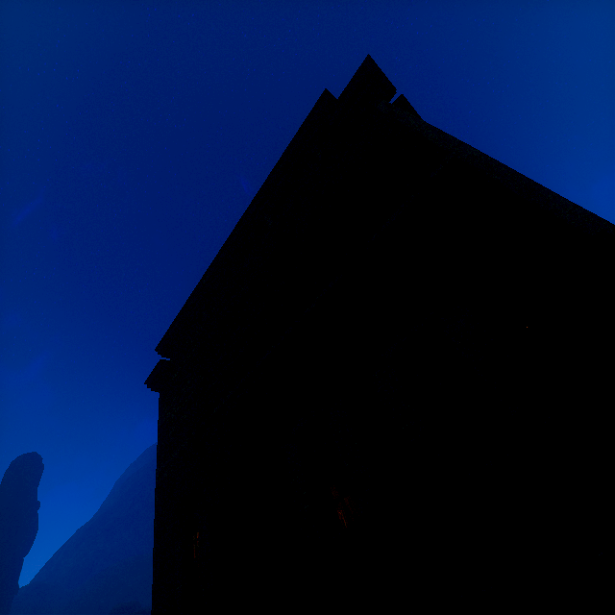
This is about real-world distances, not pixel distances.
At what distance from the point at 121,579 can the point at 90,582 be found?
7.93 m

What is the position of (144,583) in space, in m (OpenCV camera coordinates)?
(-32.38, 54.92, 61.12)

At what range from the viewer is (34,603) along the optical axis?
60250 mm

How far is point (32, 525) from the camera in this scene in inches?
2280

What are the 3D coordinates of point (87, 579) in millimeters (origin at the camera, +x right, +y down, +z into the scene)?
(-50877, 63123, 71250)

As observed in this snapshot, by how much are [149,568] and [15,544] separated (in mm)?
24628

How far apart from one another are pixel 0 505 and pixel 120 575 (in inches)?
1038

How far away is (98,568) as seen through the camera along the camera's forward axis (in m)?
73.7

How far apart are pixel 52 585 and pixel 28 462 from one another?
2778cm

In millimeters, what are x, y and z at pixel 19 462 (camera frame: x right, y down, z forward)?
(-58028, 31291, 62000)

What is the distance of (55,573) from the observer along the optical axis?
74.6 meters

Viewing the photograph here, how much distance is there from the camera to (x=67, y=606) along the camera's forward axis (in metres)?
59.2

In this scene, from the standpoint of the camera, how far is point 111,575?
62.8 m

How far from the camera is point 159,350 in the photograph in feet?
33.8

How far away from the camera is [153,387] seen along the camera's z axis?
1009 centimetres

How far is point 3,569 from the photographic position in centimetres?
5081
